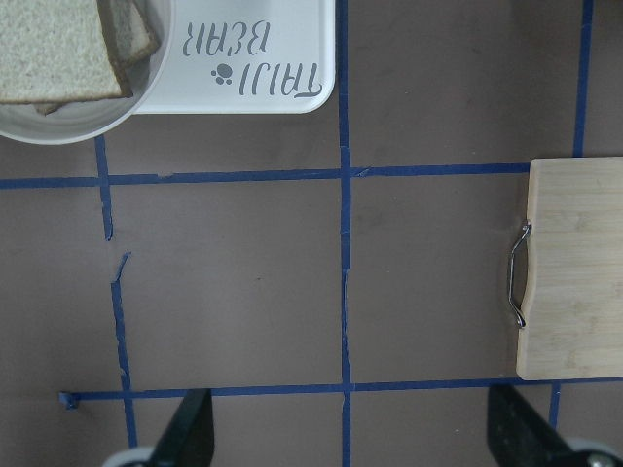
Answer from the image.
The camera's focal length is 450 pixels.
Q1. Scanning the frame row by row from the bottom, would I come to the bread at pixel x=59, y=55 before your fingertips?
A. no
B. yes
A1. A

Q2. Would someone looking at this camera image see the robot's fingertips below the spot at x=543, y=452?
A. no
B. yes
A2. A

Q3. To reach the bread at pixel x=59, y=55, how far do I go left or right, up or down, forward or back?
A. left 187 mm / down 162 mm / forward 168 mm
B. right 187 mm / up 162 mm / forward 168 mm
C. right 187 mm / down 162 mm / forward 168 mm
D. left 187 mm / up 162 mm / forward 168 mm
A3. D

